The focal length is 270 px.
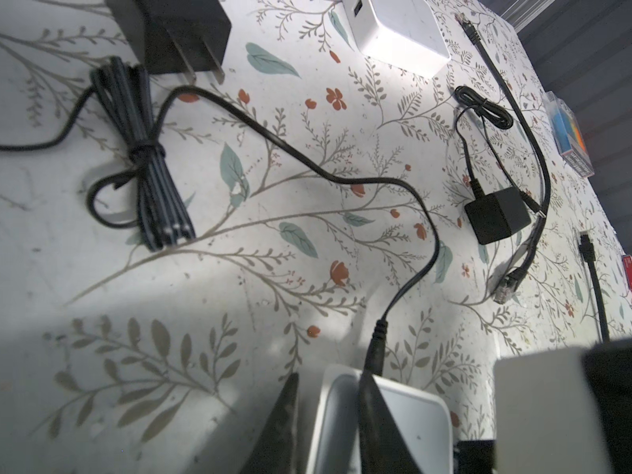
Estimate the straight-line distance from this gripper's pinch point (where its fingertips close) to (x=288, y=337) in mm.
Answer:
27

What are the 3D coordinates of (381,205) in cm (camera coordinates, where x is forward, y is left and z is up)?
(16.7, -4.2, 1.8)

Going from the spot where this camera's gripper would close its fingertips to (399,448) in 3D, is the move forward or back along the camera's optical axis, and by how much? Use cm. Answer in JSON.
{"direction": "back", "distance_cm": 3.2}

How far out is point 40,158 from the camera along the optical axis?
91 millimetres

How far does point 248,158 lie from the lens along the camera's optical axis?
5.08 inches

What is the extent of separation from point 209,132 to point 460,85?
27.2 cm

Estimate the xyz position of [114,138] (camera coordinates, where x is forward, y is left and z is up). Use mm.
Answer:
(103, 75, 34)

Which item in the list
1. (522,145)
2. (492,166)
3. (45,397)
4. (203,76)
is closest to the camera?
(45,397)

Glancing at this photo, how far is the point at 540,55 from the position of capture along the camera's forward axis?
0.554 m

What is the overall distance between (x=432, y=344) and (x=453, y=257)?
0.219 feet

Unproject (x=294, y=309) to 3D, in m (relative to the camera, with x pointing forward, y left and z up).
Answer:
(0.118, 0.009, -0.030)

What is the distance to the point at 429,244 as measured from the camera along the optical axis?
0.592 ft

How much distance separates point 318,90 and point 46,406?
177 mm

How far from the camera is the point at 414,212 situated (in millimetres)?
182

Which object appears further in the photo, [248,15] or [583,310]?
[583,310]

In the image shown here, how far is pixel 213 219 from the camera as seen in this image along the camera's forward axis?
112 mm

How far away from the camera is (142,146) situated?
0.095m

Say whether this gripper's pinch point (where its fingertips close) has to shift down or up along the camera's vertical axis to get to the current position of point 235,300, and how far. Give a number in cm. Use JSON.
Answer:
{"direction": "up", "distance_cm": 2.8}

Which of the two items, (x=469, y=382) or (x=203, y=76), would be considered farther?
(x=469, y=382)

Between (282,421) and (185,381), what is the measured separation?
4.0 centimetres

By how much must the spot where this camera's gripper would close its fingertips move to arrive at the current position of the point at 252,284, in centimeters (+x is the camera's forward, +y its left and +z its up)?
(1.8, 3.0, 3.2)

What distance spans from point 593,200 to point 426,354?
56.1 cm

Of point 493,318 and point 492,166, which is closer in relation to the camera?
point 493,318

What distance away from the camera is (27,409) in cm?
7.4

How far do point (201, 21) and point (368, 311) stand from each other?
0.140m

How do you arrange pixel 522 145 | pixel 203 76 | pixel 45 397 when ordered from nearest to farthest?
1. pixel 45 397
2. pixel 203 76
3. pixel 522 145

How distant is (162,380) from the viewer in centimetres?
8.9
